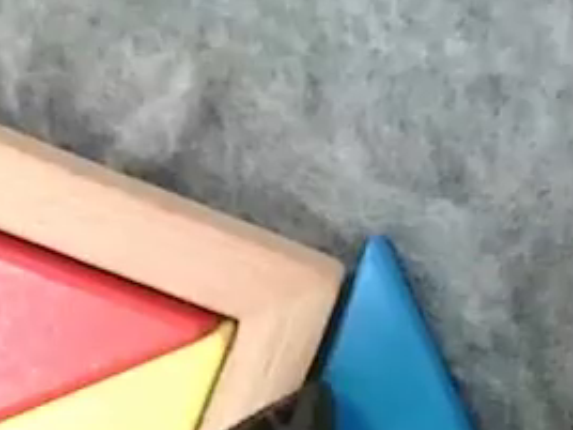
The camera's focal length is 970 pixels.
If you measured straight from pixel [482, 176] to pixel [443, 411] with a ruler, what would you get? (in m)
0.030
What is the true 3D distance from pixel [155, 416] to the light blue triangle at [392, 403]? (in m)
0.029
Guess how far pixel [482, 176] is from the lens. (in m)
0.121
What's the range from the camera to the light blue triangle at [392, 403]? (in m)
0.118
